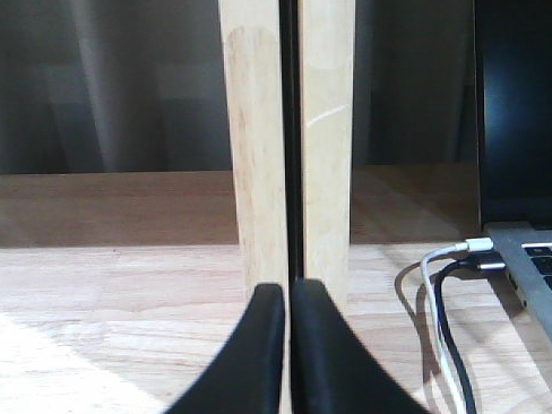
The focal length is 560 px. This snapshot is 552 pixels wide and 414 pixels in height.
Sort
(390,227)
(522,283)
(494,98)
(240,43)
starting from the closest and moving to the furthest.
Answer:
(240,43)
(522,283)
(494,98)
(390,227)

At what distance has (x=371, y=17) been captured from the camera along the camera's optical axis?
1.744 feet

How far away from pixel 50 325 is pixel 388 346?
0.21 metres

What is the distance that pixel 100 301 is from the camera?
1.232 feet

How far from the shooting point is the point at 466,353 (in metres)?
0.32

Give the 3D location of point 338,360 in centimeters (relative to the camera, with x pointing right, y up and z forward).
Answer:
(0.9, -2.3, 8.6)

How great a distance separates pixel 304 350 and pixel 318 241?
0.399ft

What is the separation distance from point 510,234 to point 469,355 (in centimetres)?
11.2

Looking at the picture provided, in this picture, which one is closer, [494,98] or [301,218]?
[301,218]

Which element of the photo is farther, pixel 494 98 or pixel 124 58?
pixel 124 58

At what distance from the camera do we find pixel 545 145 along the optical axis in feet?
1.32

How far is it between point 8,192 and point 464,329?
0.41 metres

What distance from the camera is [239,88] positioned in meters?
0.18

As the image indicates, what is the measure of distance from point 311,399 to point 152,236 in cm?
37.5

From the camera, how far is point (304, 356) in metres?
0.09

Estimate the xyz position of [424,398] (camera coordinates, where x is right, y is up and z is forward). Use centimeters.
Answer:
(7.7, -9.9, 29.7)

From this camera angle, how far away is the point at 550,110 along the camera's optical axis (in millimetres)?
400

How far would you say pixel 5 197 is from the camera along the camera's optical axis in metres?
0.51

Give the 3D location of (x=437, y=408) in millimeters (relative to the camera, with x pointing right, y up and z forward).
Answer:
(82, -102, 291)

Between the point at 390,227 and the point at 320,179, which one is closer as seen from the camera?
the point at 320,179

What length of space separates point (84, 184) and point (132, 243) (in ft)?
0.41

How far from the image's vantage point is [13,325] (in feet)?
1.19

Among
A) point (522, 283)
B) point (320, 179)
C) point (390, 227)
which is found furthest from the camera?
point (390, 227)
